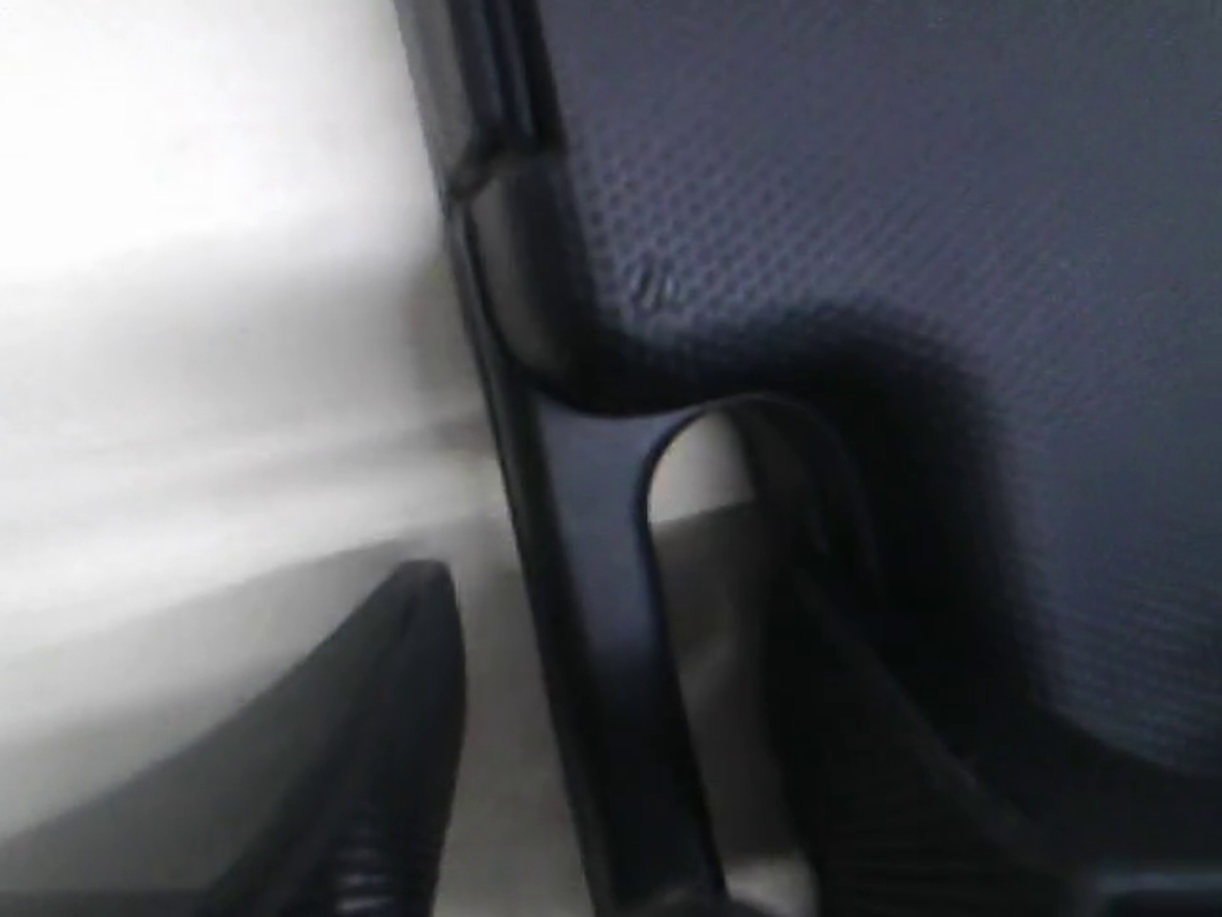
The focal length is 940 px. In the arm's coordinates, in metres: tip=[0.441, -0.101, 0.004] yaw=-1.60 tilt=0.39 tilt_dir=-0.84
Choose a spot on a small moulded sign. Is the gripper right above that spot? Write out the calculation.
Small moulded sign: pixel (655, 289)
Going straight down, the gripper lands at: (620, 666)
Gap right in the image ≈ -0.005 m (as if seen from straight overhead; perspective puts the point's pixel right of the landing spot)
Gap up in the image ≈ 0.047 m
Image right, in the arm's axes = (cos(yaw), sin(yaw)) = (cos(-1.60), sin(-1.60)) = (-0.029, -1.000)
Image up, in the arm's axes = (-sin(yaw), cos(yaw)) = (1.000, -0.029)
Move = gap right × image right + gap up × image up = -0.005 × (-0.029, -1.000) + 0.047 × (1.000, -0.029) = (0.047, 0.004) m
Goal = tip + move = (0.441, -0.101) + (0.047, 0.004) = (0.488, -0.097) m
Length of the move = √(0.047² + 0.004²) = 0.047 m
Lined up (within 0.02 m)? 0.047 ≥ 0.02, so no
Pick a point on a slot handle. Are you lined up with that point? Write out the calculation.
Slot handle: pixel (583, 572)
Going straight down, the gripper lands at: (620, 666)
Gap right in the image ≈ -0.007 m
Gap up in the image ≈ 0.016 m
Image right, in the arm's axes = (cos(yaw), sin(yaw)) = (cos(-1.60), sin(-1.60)) = (-0.029, -1.000)
Image up, in the arm's axes = (-sin(yaw), cos(yaw)) = (1.000, -0.029)
Move = gap right × image right + gap up × image up = -0.007 × (-0.029, -1.000) + 0.016 × (1.000, -0.029) = (0.016, 0.007) m
Goal = tip + move = (0.441, -0.101) + (0.016, 0.007) = (0.457, -0.094) m
Length of the move = √(0.016² + 0.007²) = 0.017 m
Lined up (within 0.02 m)? 0.017 < 0.02, so yes
